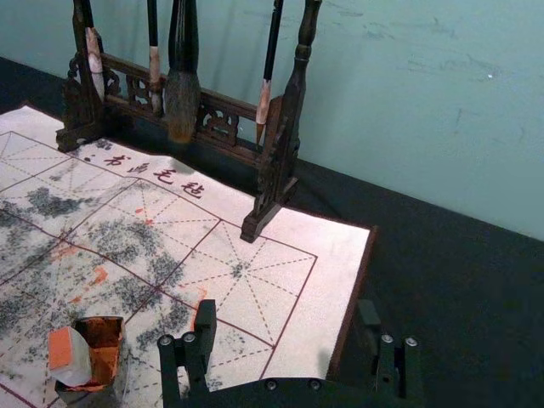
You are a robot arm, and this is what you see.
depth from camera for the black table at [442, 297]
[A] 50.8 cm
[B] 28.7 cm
[B] 28.7 cm
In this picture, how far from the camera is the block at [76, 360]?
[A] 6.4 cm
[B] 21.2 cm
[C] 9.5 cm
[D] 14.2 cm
[D] 14.2 cm
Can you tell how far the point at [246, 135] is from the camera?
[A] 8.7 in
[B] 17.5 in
[B] 17.5 in
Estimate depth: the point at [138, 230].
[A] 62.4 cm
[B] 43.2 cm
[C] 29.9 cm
[C] 29.9 cm
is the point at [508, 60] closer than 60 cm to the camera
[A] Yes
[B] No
[A] Yes
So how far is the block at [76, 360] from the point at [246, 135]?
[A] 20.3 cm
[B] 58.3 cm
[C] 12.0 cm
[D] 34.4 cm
[D] 34.4 cm
